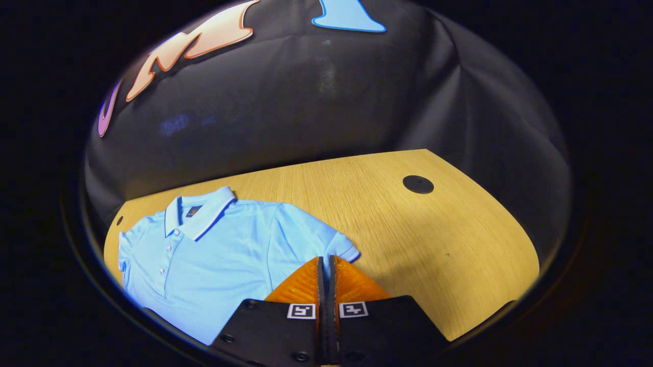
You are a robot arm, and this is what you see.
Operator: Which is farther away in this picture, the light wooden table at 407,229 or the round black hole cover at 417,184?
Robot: The round black hole cover
